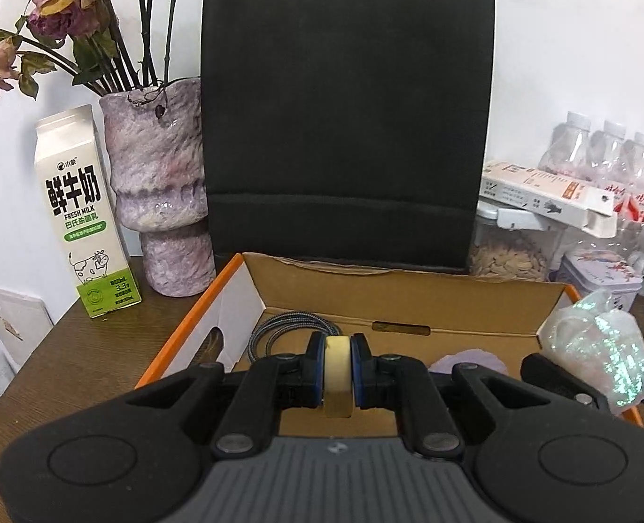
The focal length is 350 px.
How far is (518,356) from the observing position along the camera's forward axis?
0.966 ft

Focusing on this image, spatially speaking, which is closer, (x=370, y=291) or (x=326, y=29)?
(x=326, y=29)

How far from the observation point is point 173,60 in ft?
1.158

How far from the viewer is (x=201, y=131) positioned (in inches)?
11.51

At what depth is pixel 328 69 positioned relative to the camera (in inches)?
9.95

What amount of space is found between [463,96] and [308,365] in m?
0.242

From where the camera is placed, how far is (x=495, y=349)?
30.6cm

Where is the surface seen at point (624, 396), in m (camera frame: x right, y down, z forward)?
(0.120, 0.056, 0.093)

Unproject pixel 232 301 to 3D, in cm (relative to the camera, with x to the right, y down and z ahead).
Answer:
(-8.1, 3.6, 30.9)

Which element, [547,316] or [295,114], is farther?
[547,316]

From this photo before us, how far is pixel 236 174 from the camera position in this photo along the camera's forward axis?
0.309 m

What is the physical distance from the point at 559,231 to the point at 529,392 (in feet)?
0.945

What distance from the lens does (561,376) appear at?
11.2 centimetres

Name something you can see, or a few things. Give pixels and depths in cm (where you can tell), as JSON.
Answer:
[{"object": "coiled cable", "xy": [287, 326]}, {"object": "dark brown wooden table", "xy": [82, 341], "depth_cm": 31.9}, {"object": "cream tape roll", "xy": [337, 371], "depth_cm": 11.1}, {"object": "cardboard box", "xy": [401, 303], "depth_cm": 32.5}, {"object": "black paper bag", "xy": [348, 129], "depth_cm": 27.6}, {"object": "plain white wall", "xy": [575, 36], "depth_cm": 27.0}]

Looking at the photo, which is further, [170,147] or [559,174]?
[559,174]

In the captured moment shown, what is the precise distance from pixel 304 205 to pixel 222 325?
5.05 inches

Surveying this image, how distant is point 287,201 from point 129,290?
220mm

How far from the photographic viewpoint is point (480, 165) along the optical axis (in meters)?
0.266
